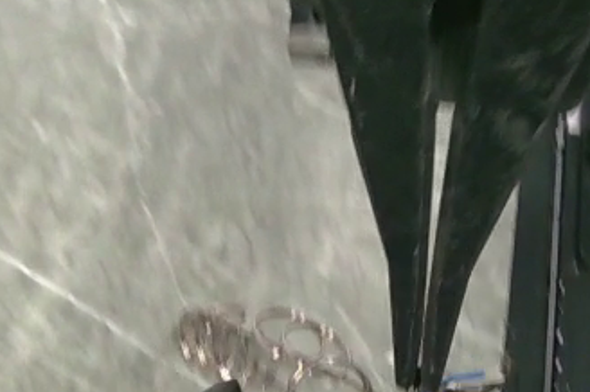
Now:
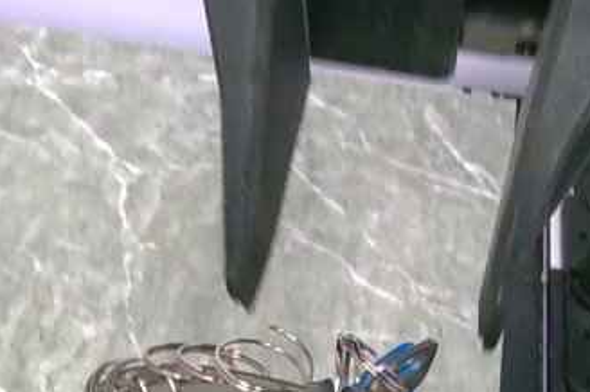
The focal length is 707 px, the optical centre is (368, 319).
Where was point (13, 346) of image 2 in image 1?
[27, 219]
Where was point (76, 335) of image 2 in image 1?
[88, 207]
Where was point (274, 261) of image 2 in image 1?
[284, 125]
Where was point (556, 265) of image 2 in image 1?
[574, 130]
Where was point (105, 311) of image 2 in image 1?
[115, 182]
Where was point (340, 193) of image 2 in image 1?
hidden
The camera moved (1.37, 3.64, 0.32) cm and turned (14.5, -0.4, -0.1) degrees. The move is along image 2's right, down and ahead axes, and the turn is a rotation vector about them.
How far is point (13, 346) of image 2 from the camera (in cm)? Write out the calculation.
Match in image 1: (27, 219)
Lens distortion: small
With the camera's turn undone = (27, 219) rotated by (-14.5, 0.4, 0.1) degrees = (34, 398)
Disparity in y = 398 - 346 = 52 px
Pixels from centre = 398 - 319 = 79 px
Depth = (focal length * move down - pixels from centre * move ahead) / disparity = (707 * 3.64 - 79 * 0.32) / 52 = (2573.48 - 25.28) / 52 = 2548.2 / 52 = 49.0 cm
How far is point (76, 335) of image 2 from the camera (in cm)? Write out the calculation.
Match in image 1: (88, 207)
Lens distortion: small
With the camera's turn undone = (88, 207) rotated by (-14.5, 0.4, 0.1) degrees = (96, 387)
Disparity in y = 387 - 335 = 52 px
Pixels from centre = 387 - 319 = 68 px
Depth = (focal length * move down - pixels from centre * move ahead) / disparity = (707 * 3.64 - 68 * 0.32) / 52 = (2573.48 - 21.76) / 52 = 2551.72 / 52 = 49.1 cm
